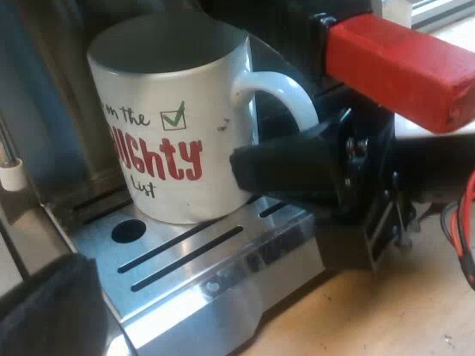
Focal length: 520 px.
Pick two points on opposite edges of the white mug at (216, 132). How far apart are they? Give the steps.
Actual size ≈ 11.0 cm
Edge pixels: (177, 12), (240, 206)
Size in pixels = √((240 − 177)² + (206 − 12)²) = 204 px
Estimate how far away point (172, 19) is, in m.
0.28
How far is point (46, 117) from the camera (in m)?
0.29
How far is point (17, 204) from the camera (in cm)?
30.6
